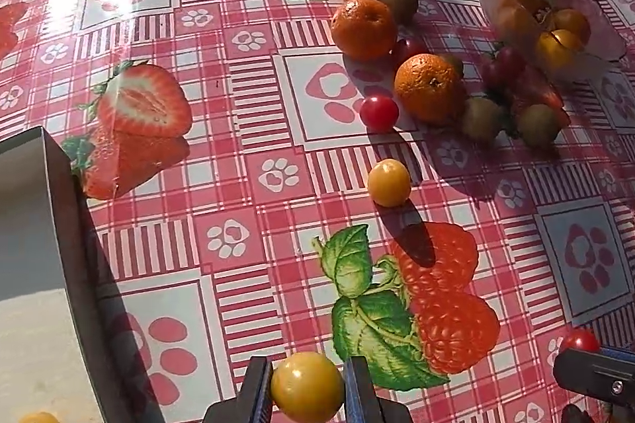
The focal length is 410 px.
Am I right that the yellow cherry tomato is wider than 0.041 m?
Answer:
No
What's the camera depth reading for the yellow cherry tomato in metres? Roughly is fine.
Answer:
0.11 m
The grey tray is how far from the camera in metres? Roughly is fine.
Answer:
0.16 m
